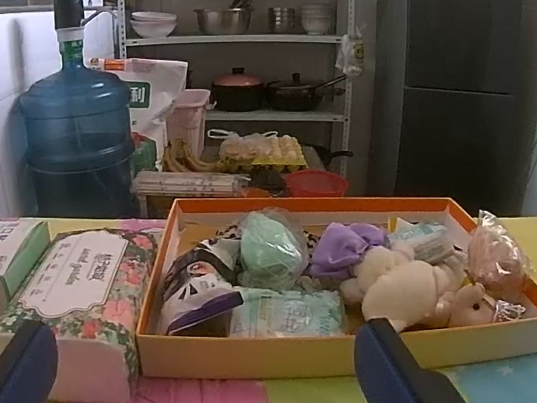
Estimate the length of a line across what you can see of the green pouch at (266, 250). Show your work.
Real span: about 5.0 cm
Edges: (240, 250), (308, 250)
Span in the image = 308 - 240 = 68 px
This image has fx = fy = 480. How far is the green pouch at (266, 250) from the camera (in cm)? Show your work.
Depth = focal length * real span / span in the image = 480 * 5.0 / 68 = 35.3 cm
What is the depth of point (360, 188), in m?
2.384
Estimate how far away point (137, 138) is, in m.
1.379
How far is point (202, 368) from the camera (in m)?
0.284
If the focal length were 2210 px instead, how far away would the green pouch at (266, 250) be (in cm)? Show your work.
Depth = focal length * real span / span in the image = 2210 * 5.0 / 68 = 162.5 cm
